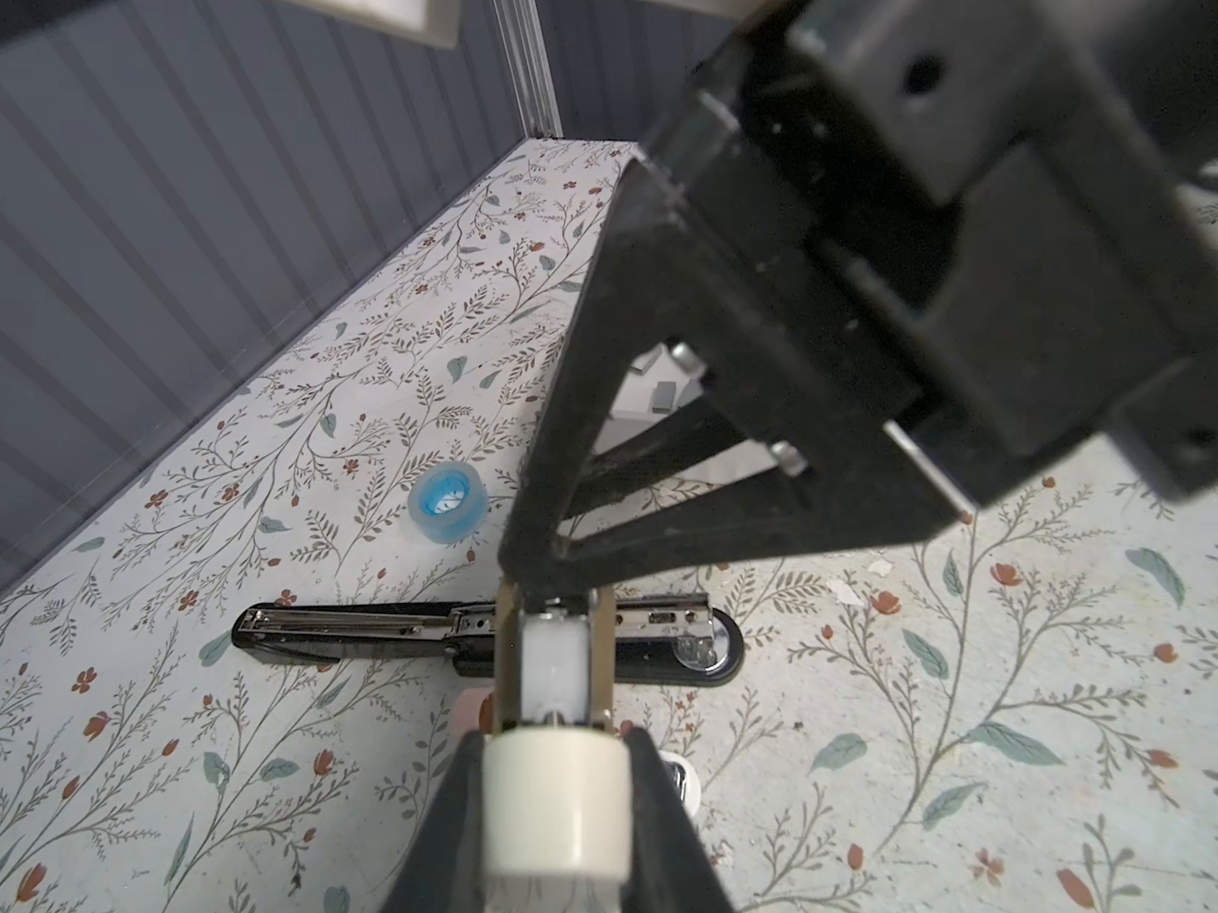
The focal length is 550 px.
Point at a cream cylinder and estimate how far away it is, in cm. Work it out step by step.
Position in the image: (553, 770)
Endpoints: (483, 823), (631, 823)
Size in the image = 631 − 483 = 148 px
Physical size ≈ 1.9 cm
Distance from the camera = focal length × physical size ÷ size in the image = 550 × 1.9 ÷ 148 = 7.1 cm
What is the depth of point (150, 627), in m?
0.38
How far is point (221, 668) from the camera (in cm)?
34.4
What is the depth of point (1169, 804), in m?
0.20
